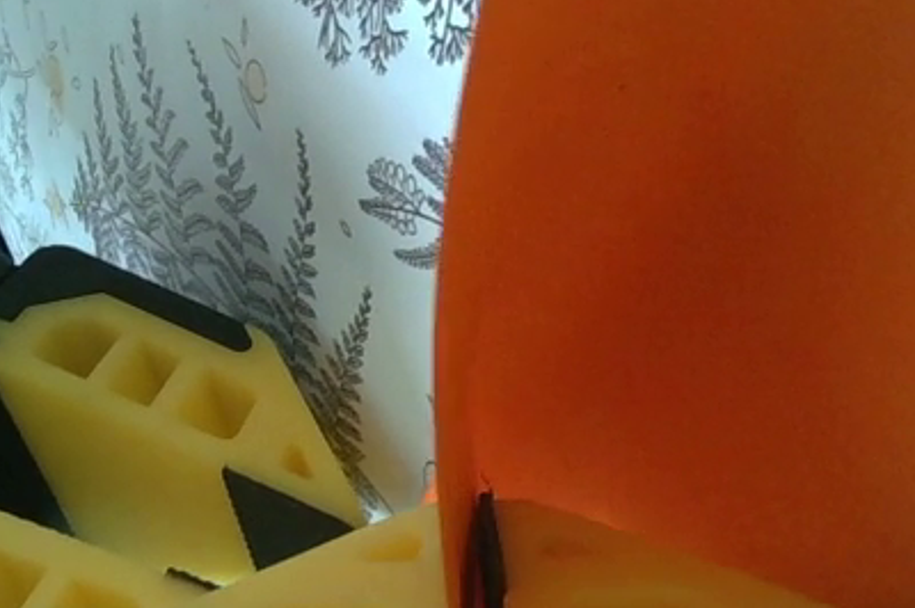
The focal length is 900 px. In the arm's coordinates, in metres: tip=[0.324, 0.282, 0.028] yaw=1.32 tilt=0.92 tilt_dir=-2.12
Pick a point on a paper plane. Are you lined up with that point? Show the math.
Paper plane: pixel (831, 158)
Spot straight below the gripper: (549, 507)
Offset right in the image: about 0.028 m
Offset up in the image: about 0.042 m
Image right, in the arm's axes = (cos(yaw), sin(yaw)) = (cos(1.32), sin(1.32)) = (0.248, 0.969)
Image up, in the arm's axes = (-sin(yaw), cos(yaw)) = (-0.969, 0.248)
Move = offset right * image right + offset up * image up = 0.028 * (0.248, 0.969) + 0.042 * (-0.969, 0.248) = (-0.034, 0.038) m
New position = tip + move = (0.324, 0.282) + (-0.034, 0.038) = (0.290, 0.320) m
Length of the move = sqrt((-0.034)^2 + 0.038^2) = 0.051 m
Lined up (within 0.02 m)? 0.051 >= 0.02, so no
